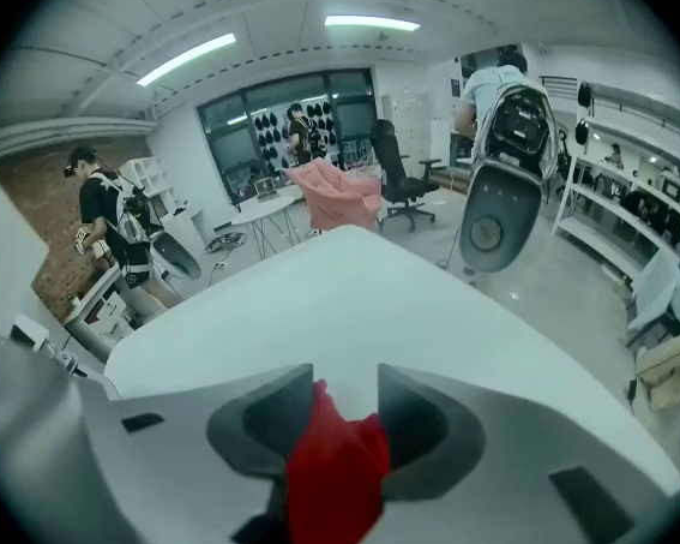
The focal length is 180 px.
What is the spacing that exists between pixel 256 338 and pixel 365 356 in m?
0.134

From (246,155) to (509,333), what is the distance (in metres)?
4.471

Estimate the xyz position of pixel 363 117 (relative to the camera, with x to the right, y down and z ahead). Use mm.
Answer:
(498, -3382, 3254)

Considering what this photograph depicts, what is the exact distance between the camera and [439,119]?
289.3 centimetres

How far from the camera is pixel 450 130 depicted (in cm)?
304.7

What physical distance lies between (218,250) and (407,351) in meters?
3.109

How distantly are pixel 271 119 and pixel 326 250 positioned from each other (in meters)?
4.222

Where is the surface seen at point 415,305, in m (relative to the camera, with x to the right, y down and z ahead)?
(0.088, 0.039, 0.199)

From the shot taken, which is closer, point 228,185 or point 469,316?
point 469,316

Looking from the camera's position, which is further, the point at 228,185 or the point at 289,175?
the point at 228,185

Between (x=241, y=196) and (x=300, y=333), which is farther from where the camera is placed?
(x=241, y=196)

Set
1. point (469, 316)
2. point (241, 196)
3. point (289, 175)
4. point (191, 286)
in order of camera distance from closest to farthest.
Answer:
1. point (469, 316)
2. point (289, 175)
3. point (191, 286)
4. point (241, 196)

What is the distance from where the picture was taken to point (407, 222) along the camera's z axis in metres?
2.041

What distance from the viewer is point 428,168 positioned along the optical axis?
151.5 centimetres

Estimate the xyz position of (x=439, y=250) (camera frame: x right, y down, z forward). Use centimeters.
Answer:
(92.2, -20.6, 154.3)

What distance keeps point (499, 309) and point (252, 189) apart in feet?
14.409

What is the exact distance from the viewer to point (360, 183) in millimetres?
1681

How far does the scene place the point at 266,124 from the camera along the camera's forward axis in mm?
2955

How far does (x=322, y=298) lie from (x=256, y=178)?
4.232m

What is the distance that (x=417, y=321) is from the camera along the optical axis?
0.182 m

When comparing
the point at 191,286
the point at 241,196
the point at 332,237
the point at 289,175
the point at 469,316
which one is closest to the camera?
the point at 469,316

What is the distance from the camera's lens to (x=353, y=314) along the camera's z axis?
0.208 meters

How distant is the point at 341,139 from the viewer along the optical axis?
3.433 meters
